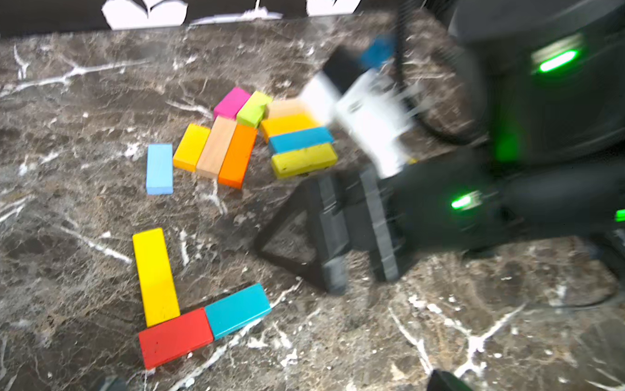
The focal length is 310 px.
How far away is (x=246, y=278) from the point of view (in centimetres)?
32.1

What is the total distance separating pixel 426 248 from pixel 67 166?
38.2 centimetres

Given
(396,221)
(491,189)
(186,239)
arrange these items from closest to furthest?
1. (491,189)
2. (396,221)
3. (186,239)

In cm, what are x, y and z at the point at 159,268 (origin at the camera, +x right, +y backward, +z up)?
(-15.1, -28.5, -6.7)

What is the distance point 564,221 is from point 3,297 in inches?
16.23

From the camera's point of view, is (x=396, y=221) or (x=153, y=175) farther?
(x=153, y=175)

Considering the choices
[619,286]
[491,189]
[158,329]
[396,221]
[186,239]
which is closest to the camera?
[491,189]

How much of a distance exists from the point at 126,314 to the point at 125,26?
0.48 metres

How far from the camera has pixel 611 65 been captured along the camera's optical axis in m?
0.11

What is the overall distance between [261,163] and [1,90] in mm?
347

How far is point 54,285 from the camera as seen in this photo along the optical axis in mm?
261

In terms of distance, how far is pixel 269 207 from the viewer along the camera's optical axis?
380 millimetres

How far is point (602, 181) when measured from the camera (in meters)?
0.15

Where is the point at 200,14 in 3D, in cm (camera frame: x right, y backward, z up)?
(-21.3, -57.2, 31.6)

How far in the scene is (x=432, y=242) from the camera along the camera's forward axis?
0.610ft

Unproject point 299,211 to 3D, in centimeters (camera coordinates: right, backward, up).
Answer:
(-0.9, -18.8, -0.9)

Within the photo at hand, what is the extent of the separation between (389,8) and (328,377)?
0.77 metres

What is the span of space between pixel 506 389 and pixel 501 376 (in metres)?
0.01

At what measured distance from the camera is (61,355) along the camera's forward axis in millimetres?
235

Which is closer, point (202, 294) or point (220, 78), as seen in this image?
point (202, 294)

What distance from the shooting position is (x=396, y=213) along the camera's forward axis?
19.0 cm

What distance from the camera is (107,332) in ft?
0.84

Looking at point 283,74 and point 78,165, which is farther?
point 283,74
